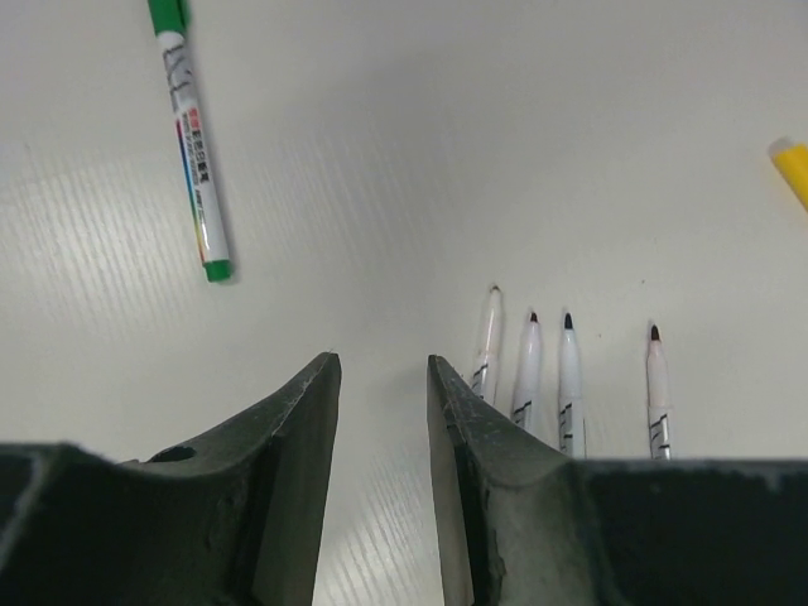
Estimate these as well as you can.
Give the lateral move that would center the gripper on the yellow cap near 789,157. Use m. Number only. Use signs: + is left. -> -0.172
Robot, how far forward along the gripper's pointing direction is the green cap near 217,270 from your fingertips? Use m. Number only. -> 0.055
How far apart are the jaw tips and the pen near 203,208? Use m. Number only. -> 0.109
Tell me the along-axis distance from the gripper's tips to the yellow cap near 789,157. Use m. Number only. -> 0.115
Exercise: find the lateral displacement from the fingertips to the green cap near 217,270. Use m. Number only. Use signs: + is left. -> 0.076
